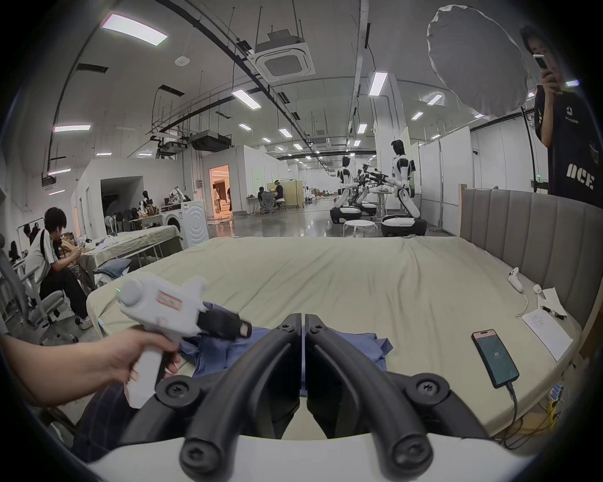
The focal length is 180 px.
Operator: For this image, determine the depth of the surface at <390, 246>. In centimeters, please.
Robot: 92.0cm
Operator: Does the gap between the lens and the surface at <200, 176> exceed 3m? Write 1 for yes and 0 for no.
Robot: 1
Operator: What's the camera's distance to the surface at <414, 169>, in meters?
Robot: 2.187m
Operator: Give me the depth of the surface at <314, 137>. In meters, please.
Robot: 8.096m
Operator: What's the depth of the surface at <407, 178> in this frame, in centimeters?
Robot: 215.7cm
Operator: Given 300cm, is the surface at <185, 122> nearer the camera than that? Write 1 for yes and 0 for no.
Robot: 0
